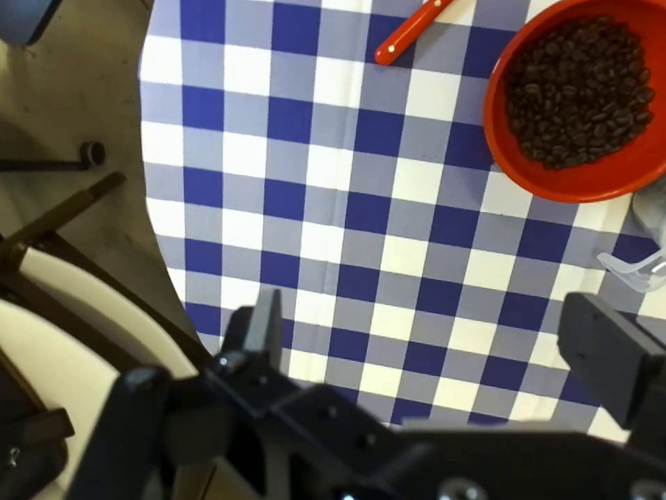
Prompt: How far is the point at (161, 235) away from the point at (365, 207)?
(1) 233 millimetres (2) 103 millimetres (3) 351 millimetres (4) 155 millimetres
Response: 1

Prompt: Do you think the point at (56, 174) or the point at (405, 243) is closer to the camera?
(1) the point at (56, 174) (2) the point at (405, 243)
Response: 2

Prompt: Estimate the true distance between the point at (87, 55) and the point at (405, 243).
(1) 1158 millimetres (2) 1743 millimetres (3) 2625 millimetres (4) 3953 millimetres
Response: 1

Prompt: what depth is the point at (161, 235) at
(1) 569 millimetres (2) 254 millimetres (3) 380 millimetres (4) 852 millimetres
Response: 1

